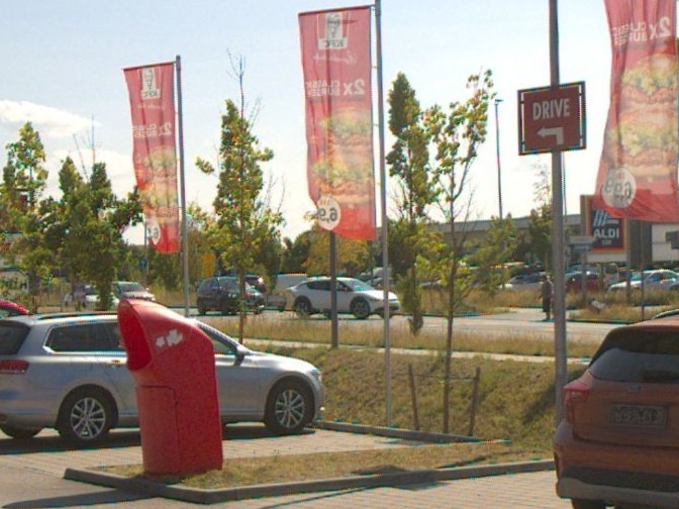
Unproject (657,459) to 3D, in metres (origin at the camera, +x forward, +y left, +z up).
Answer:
(10.11, -1.95, -1.20)

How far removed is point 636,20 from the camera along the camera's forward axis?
23566 millimetres

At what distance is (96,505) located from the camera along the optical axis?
13.0 metres

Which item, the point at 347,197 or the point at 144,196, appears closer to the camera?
the point at 347,197

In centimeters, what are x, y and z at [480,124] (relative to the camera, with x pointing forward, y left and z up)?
(2517, -215, 189)

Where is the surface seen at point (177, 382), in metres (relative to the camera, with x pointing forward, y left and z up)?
(13.95, 1.40, -1.05)

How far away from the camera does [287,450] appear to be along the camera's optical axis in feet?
57.8

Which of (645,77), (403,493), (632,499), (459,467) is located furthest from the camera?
(645,77)

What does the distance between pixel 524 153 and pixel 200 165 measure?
571 inches

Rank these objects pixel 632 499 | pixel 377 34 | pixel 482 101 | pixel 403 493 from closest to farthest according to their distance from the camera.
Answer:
1. pixel 632 499
2. pixel 403 493
3. pixel 482 101
4. pixel 377 34

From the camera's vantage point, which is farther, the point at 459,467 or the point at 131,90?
the point at 131,90

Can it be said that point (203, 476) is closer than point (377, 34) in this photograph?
Yes

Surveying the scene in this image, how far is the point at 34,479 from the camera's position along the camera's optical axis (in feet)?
49.0

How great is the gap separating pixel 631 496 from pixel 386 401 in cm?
2166

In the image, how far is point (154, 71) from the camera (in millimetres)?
35740

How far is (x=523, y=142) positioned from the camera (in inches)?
684

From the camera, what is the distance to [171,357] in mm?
13932

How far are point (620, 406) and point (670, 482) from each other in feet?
1.99

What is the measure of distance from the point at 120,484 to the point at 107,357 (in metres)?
4.27

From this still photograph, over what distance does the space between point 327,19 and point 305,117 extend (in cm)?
173

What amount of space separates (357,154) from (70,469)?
548 inches

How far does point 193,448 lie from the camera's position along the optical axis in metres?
14.0

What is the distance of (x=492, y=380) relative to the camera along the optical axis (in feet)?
97.3
